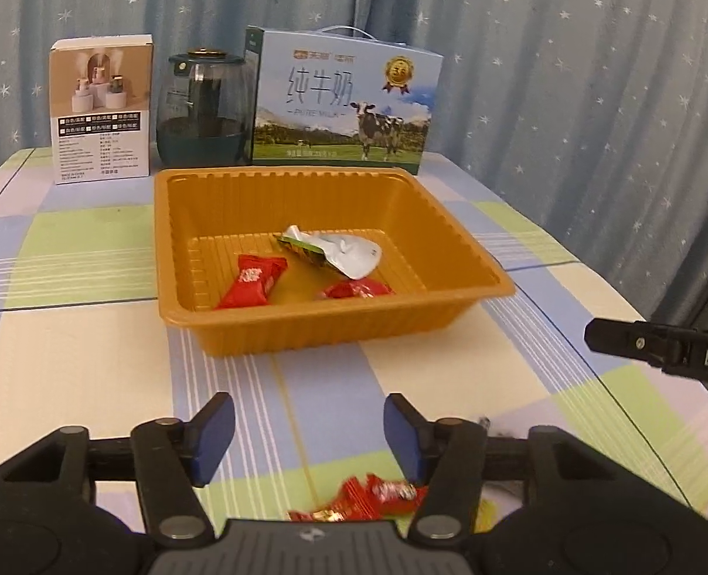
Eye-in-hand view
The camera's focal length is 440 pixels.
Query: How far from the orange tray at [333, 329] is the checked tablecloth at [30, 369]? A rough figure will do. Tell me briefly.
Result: That's roughly 9 in.
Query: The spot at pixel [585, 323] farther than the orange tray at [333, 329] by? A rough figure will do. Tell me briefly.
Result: 5 in.
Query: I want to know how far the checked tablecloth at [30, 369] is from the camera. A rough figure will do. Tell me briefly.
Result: It's 10 in away.
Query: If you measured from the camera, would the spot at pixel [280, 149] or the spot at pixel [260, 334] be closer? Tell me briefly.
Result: The spot at pixel [260, 334] is nearer the lens.
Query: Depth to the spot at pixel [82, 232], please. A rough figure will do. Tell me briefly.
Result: I'd say 15 in.
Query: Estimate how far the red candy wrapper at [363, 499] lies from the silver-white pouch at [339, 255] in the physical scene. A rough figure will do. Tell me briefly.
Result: I'd say 8 in.
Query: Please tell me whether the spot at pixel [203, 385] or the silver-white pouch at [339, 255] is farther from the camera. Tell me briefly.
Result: The silver-white pouch at [339, 255] sits farther back.
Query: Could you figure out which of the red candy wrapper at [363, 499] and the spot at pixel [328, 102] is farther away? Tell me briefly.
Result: the spot at pixel [328, 102]
